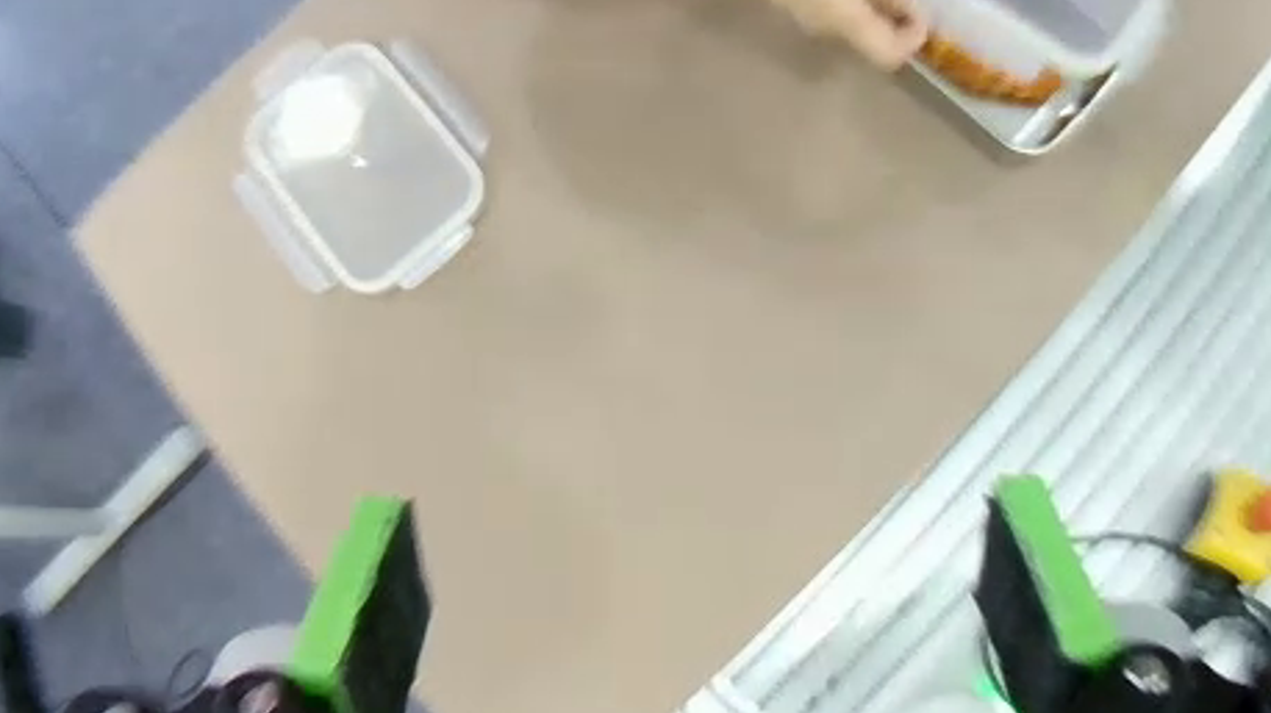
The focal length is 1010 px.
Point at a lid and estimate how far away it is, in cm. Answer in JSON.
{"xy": [367, 176], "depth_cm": 72.6}
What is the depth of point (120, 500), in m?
1.49
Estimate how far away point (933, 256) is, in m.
0.70
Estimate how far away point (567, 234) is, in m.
0.71
